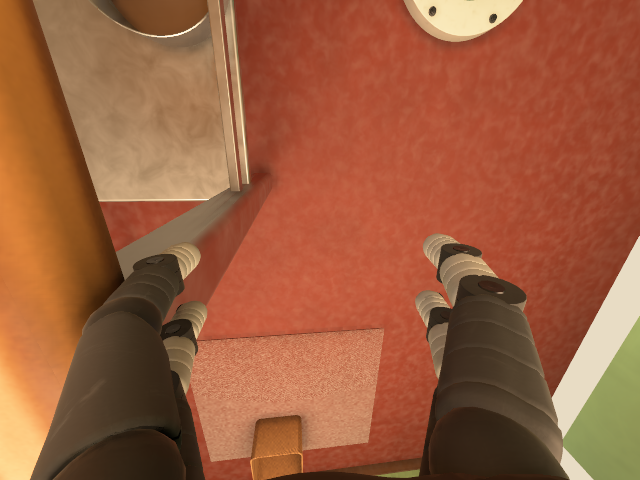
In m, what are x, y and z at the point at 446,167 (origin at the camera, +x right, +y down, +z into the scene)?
(0.538, -0.308, 0.979)

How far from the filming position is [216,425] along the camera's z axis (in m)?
1.377

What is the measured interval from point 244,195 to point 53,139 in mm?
378

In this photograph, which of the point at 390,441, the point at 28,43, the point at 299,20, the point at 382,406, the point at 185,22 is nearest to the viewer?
the point at 28,43

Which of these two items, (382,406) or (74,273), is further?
(382,406)

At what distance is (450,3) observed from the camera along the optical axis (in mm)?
742

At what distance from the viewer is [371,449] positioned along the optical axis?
165.4 centimetres

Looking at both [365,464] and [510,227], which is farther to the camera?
[365,464]

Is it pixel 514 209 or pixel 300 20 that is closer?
pixel 300 20

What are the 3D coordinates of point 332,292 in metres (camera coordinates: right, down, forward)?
(0.062, 0.260, 1.141)

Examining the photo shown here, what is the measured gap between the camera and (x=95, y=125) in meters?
0.503

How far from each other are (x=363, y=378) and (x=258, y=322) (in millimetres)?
733

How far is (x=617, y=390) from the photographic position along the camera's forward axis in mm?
1566

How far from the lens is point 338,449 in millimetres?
1610

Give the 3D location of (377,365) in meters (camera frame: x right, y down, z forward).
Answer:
(0.336, 0.733, 1.346)

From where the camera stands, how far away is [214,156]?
0.550m

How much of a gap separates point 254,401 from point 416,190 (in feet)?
4.741

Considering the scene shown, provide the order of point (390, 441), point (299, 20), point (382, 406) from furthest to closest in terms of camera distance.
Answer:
1. point (390, 441)
2. point (382, 406)
3. point (299, 20)

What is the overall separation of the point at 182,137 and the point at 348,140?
23.01 inches

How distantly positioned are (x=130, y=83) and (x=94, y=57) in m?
0.070

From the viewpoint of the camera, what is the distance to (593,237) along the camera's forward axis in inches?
47.10

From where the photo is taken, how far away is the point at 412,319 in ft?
4.134

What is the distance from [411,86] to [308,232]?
68.3 cm
